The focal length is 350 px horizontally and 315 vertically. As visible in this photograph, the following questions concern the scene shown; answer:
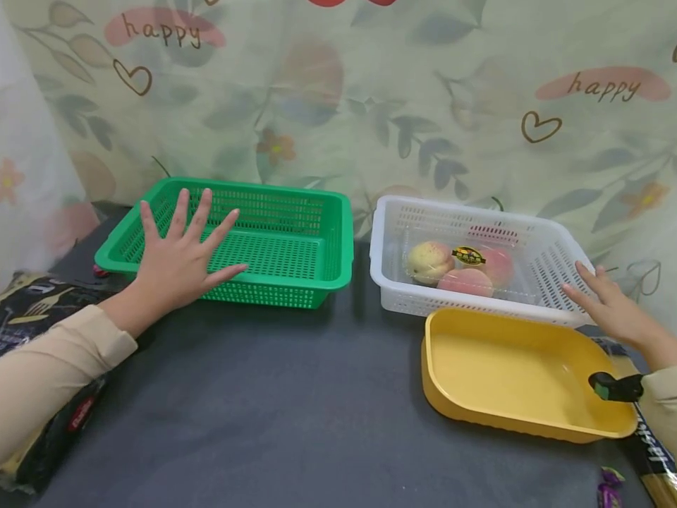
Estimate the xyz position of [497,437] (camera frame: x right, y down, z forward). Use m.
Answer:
(0.197, 0.253, 0.446)

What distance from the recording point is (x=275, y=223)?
687 mm

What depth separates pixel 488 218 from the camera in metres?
0.681

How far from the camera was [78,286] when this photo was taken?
48.9 centimetres

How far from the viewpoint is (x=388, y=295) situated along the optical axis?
1.790 feet

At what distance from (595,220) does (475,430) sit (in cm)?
47.6

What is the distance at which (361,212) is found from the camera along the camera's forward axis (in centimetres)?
69.5

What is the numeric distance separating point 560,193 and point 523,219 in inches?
2.94

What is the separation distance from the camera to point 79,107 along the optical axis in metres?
0.573

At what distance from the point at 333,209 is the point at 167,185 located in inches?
11.64

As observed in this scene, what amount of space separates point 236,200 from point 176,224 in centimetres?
27.3

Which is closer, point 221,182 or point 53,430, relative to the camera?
point 53,430

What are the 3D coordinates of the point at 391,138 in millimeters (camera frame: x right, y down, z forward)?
(89, -215, 593)

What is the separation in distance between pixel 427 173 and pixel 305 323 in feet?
1.198

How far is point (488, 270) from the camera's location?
1.914ft

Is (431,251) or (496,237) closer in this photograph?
(431,251)

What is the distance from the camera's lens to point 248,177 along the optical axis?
2.124 feet

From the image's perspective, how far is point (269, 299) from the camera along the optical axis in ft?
1.622

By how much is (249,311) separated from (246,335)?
0.049m

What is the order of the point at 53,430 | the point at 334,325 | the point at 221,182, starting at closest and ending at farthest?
1. the point at 53,430
2. the point at 334,325
3. the point at 221,182

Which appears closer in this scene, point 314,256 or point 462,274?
point 462,274

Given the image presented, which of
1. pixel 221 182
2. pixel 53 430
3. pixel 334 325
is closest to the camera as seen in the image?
pixel 53 430

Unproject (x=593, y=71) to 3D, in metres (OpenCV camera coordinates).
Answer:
(0.344, -0.274, 0.489)
